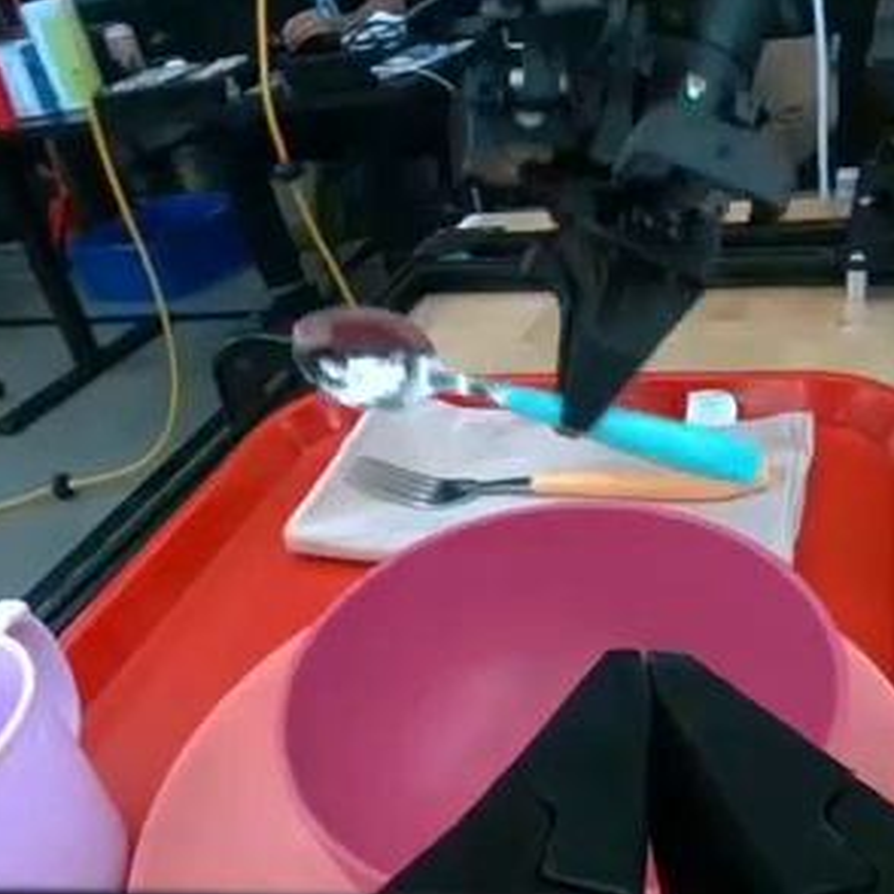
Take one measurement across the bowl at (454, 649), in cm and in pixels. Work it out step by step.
Actual size: about 15.0 cm
Edges: (286, 748), (801, 581)
Size in the image = sqrt((801 - 286)^2 + (748 - 581)^2) = 541 px
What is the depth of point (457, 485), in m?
0.488
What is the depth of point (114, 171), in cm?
216.8
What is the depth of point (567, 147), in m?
0.380
